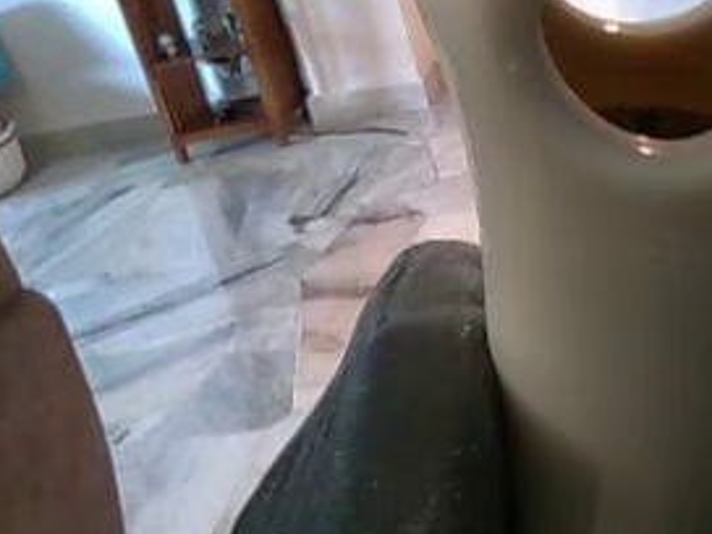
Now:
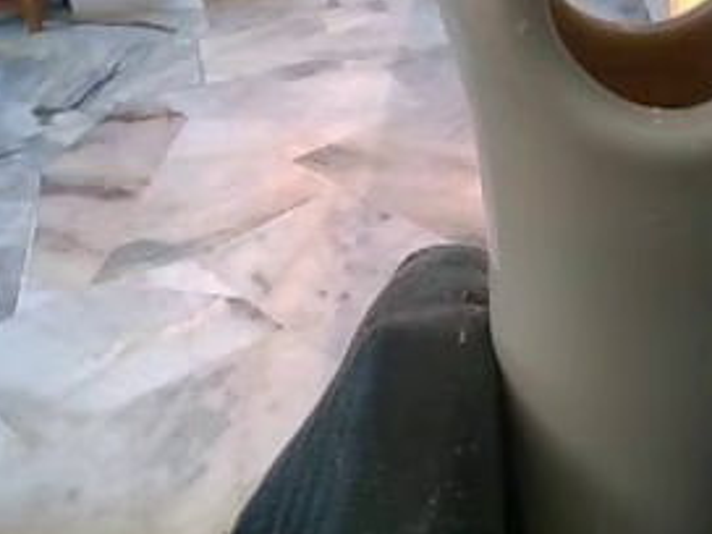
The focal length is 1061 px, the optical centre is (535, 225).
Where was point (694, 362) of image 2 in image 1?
on the gripper
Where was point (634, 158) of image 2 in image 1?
moved
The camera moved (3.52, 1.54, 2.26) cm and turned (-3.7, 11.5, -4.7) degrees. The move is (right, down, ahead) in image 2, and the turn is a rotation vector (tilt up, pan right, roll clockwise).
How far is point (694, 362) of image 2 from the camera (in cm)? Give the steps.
In image 1: it moves with the camera, so can't triangulate
Depth by eye ≈ 6.7 cm
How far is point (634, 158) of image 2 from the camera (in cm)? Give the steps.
In image 1: it moved, so can't triangulate
Depth by eye ≈ 6.0 cm
